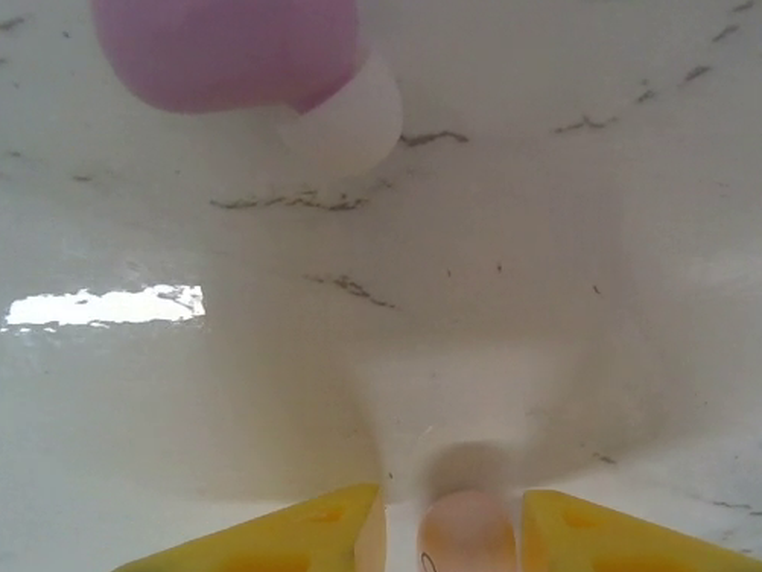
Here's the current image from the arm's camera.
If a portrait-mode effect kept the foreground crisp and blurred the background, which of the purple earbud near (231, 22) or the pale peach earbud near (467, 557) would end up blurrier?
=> the pale peach earbud
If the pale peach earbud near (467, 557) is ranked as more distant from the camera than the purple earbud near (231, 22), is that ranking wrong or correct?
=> correct
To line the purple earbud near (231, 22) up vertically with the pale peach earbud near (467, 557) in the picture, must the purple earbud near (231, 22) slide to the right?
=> yes
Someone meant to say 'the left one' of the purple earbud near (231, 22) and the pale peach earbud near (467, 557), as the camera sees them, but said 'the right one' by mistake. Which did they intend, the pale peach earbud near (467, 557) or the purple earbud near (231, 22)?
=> the purple earbud
